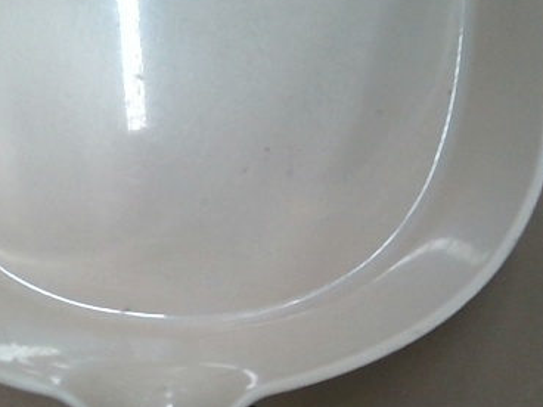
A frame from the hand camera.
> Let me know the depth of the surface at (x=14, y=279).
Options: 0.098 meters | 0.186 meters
0.186 meters
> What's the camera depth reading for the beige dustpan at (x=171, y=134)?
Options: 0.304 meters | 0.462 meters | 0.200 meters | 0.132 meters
0.200 meters
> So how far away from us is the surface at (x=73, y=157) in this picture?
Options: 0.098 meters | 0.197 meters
0.197 meters
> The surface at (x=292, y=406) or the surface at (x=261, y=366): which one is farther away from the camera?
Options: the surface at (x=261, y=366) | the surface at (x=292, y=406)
the surface at (x=292, y=406)
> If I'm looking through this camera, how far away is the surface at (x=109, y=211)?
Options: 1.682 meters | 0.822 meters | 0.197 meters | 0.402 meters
0.197 meters
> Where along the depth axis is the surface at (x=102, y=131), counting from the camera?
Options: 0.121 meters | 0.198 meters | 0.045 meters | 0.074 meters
0.198 meters
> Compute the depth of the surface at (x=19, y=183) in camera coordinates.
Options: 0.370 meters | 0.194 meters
0.194 meters
